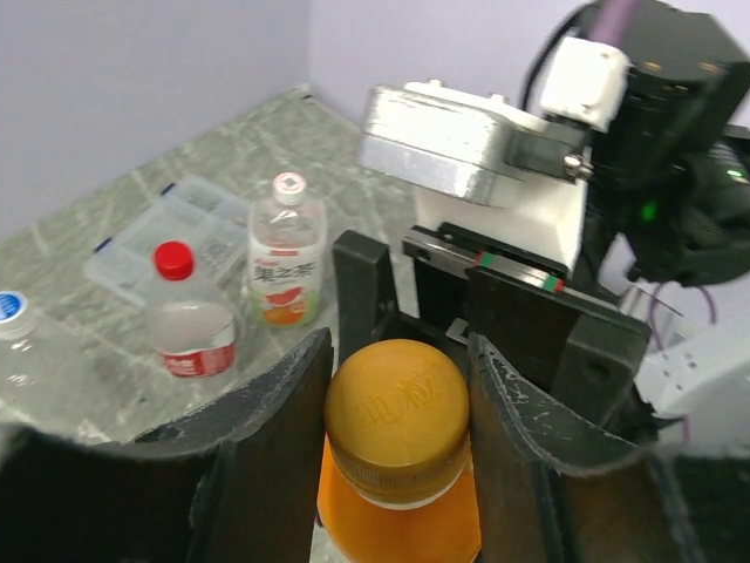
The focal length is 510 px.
**Camera-wise, the white-labelled bottle near (288, 228) or the red cap, which is closer?**
The red cap, by the look of it.

**How wide should I open the fingers to get around the red cap, in inches?**
I'd estimate 1.2 in.

